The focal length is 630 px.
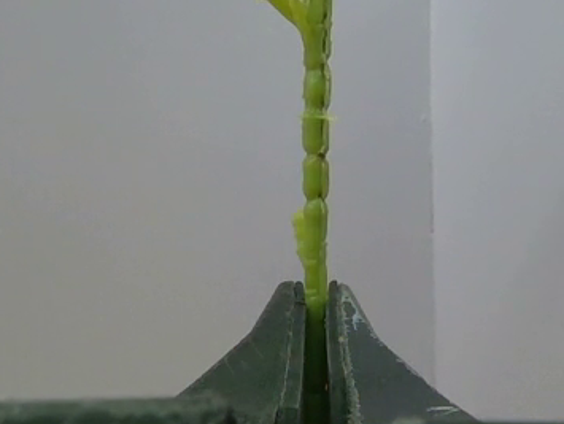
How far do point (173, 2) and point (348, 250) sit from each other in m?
0.26

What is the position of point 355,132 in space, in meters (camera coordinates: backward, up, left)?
(-0.574, 0.073, -0.068)

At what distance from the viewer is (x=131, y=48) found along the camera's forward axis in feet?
1.64

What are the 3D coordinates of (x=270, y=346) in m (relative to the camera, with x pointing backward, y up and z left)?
(-0.102, -0.022, 0.002)

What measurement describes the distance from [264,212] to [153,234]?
95 millimetres

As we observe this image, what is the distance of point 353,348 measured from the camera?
10.0cm

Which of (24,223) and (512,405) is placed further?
(512,405)

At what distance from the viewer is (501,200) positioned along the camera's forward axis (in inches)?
20.63

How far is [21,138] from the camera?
0.47m

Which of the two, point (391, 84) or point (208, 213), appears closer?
point (208, 213)

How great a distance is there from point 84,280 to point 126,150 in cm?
10.5

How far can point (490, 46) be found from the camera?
0.53m

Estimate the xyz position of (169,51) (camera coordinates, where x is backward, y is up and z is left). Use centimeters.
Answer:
(-50.9, 12.8, 9.0)

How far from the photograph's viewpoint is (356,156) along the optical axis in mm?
576

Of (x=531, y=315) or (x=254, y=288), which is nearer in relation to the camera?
(x=531, y=315)

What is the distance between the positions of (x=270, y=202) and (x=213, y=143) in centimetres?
6.9

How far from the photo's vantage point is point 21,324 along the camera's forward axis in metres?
0.47

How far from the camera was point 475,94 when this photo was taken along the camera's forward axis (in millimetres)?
550

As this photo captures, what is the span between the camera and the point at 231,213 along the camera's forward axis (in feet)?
1.73

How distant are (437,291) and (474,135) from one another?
15.7 cm

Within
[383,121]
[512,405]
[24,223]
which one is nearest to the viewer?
[24,223]

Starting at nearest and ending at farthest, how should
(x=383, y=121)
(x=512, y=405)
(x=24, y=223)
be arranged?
(x=24, y=223), (x=512, y=405), (x=383, y=121)

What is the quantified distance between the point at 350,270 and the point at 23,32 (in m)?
0.33
